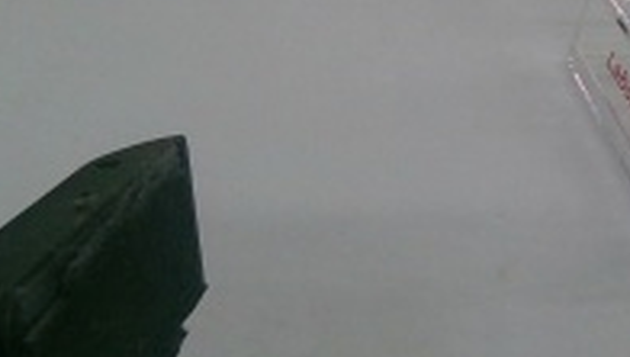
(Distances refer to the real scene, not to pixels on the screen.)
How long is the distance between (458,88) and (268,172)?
0.222 feet

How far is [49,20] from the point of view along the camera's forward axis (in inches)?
9.34

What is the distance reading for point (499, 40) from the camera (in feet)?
0.775

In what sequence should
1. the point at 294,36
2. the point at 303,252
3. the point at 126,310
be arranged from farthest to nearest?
1. the point at 294,36
2. the point at 303,252
3. the point at 126,310

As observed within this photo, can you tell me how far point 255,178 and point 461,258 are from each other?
5.9cm

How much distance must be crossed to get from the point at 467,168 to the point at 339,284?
0.175 feet

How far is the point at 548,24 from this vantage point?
24.4 centimetres

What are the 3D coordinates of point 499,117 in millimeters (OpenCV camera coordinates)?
(57, -19, 210)

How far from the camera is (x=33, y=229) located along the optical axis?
0.074 meters

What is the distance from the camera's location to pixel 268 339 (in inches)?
6.31

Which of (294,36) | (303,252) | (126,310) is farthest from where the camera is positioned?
(294,36)

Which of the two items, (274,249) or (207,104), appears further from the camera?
(207,104)

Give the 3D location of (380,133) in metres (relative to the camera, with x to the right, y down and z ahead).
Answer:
(0.020, -0.013, 0.204)

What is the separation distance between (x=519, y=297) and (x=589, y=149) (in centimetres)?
6.1

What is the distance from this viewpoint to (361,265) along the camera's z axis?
173 mm

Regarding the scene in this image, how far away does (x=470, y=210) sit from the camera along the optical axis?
185 millimetres

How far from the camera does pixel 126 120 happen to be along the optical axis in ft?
0.678

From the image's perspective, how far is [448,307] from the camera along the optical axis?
165mm

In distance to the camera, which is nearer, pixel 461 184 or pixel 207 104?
pixel 461 184

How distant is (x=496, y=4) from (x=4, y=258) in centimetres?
21.8

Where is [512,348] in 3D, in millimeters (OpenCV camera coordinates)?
(45, 39, 157)

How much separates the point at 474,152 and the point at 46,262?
149 mm
